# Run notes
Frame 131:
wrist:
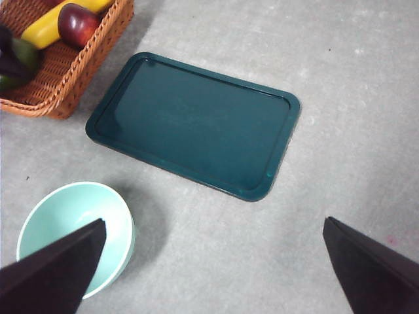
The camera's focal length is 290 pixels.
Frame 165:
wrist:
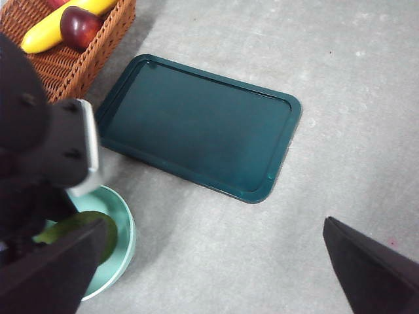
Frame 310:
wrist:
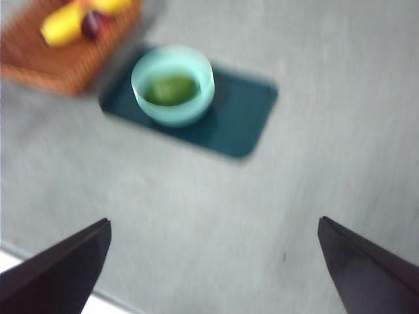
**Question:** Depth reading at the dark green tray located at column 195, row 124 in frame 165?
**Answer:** Approximately 0.411 m.

